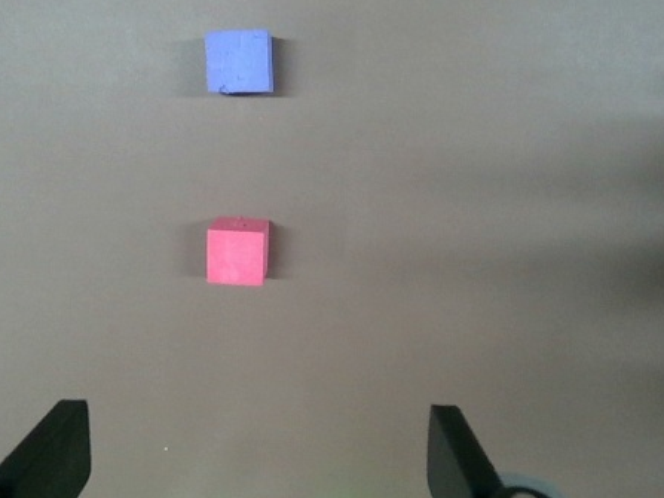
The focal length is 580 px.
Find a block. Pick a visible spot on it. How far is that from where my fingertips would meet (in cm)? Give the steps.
Where the fingertips would meet: pixel (259, 438), depth: about 16.4 cm
Block: pixel (236, 240), depth: about 60.3 cm
Forward = object depth - fingertip depth = 60.3 - 16.4 = 43.9 cm
Right of the fingertips: about -5.1 cm
Down from the fingertips: about -4.2 cm
Distance = sqrt(forward^2 + right^2 + down^2) = sqrt(43.9^2 + (-5.1)^2 + (-4.2)^2) = 44.4 cm
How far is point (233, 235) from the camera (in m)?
0.60
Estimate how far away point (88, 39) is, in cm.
62.2
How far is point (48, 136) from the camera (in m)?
0.65
